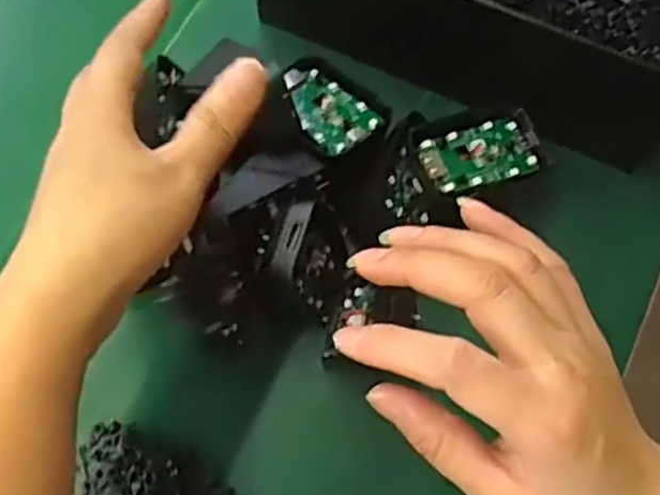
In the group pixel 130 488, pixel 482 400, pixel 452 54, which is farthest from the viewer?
pixel 452 54

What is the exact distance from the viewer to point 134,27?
290mm

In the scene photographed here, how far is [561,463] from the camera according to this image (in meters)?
0.249

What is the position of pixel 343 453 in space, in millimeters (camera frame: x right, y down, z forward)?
(6, 101, 361)

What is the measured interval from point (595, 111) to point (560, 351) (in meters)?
0.194

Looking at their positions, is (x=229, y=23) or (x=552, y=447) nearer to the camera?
(x=552, y=447)

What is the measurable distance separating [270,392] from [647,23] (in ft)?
0.967

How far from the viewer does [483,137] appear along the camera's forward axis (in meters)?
0.366

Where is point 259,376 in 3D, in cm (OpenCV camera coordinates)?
(-3.5, 6.4, 36.3)

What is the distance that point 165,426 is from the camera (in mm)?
355

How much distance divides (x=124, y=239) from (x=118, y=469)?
149mm

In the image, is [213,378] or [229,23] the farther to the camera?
[229,23]

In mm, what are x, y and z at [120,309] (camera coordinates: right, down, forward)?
(-70, 20, 243)

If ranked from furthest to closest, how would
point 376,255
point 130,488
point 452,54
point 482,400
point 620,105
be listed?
1. point 452,54
2. point 620,105
3. point 130,488
4. point 376,255
5. point 482,400

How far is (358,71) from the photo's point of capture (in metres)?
0.416

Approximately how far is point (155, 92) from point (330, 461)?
201 millimetres

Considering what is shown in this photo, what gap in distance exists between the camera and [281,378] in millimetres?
364

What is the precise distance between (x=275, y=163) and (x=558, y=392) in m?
0.172

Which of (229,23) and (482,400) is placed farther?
(229,23)

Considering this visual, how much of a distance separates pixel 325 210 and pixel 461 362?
0.441 feet

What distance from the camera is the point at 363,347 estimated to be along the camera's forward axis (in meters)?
0.264

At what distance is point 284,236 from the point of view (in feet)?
1.041

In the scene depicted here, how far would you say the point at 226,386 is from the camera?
0.360 metres
